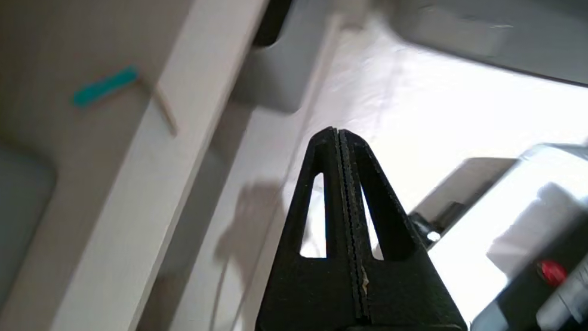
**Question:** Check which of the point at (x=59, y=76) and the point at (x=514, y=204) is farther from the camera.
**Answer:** The point at (x=514, y=204).

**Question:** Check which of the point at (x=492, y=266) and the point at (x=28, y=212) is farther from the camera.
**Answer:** The point at (x=492, y=266).

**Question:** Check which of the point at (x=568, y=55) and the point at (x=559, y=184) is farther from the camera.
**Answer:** The point at (x=568, y=55).

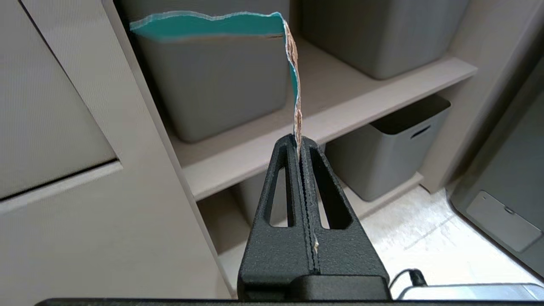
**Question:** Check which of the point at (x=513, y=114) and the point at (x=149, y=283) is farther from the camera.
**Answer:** The point at (x=513, y=114).

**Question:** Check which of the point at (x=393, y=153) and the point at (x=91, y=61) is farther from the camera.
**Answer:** The point at (x=393, y=153).

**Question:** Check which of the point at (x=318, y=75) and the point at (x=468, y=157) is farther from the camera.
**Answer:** The point at (x=468, y=157).

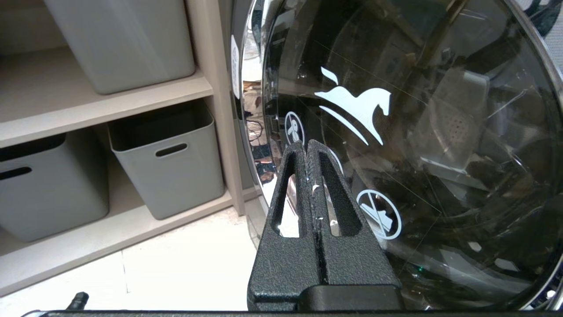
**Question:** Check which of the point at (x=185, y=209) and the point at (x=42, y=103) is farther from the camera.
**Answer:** The point at (x=185, y=209).

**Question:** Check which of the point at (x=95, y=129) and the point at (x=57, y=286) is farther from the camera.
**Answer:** The point at (x=95, y=129).

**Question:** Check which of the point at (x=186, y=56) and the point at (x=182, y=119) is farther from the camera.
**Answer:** The point at (x=182, y=119).

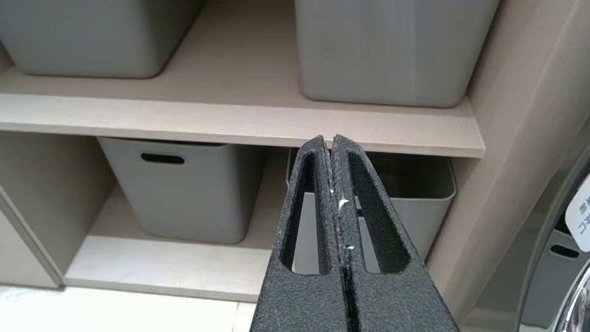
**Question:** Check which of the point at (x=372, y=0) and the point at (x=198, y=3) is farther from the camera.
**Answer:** The point at (x=198, y=3).

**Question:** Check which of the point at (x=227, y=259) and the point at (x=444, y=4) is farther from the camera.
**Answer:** The point at (x=227, y=259).

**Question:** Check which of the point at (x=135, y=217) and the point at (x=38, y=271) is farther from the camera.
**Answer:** The point at (x=135, y=217).

